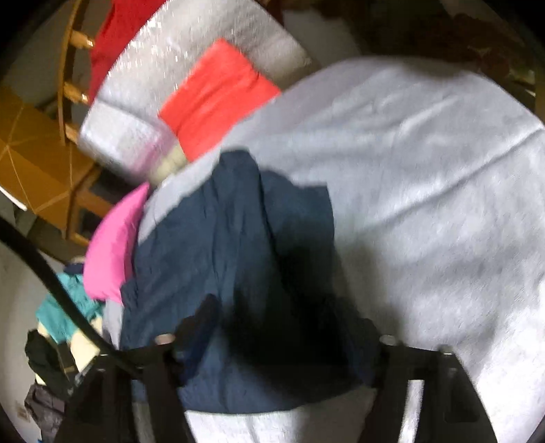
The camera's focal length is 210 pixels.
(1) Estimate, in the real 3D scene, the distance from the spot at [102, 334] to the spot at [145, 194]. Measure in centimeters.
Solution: 58.0 centimetres
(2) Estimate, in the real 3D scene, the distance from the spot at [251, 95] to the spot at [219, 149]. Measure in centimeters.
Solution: 21.9 centimetres
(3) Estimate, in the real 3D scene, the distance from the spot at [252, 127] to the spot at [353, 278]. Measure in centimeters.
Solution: 44.2 centimetres
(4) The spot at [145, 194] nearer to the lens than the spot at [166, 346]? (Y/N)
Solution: N
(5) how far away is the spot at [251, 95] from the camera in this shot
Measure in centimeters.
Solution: 58.7 centimetres
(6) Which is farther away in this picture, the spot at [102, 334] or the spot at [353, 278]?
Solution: the spot at [102, 334]
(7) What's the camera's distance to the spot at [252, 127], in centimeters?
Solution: 48.6 centimetres
